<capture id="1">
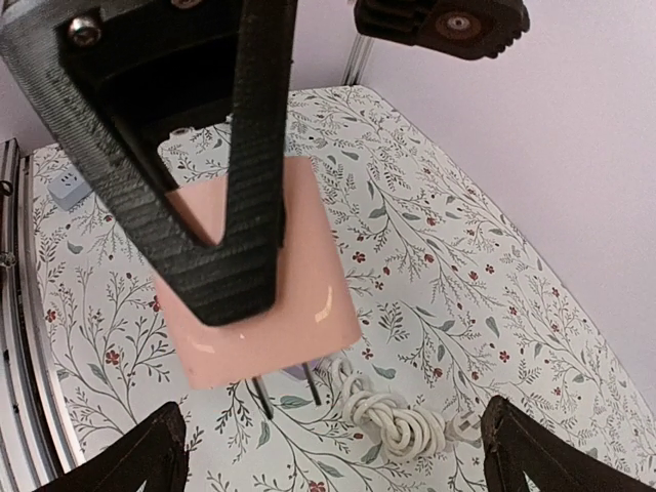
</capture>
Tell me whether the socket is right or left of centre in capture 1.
left
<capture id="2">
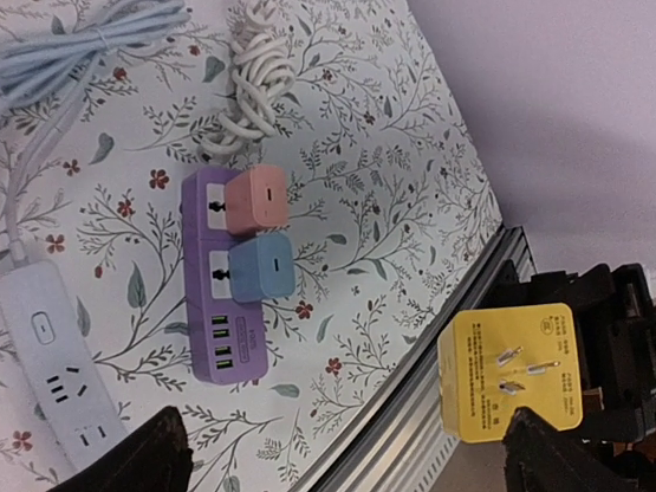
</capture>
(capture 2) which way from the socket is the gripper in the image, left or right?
right
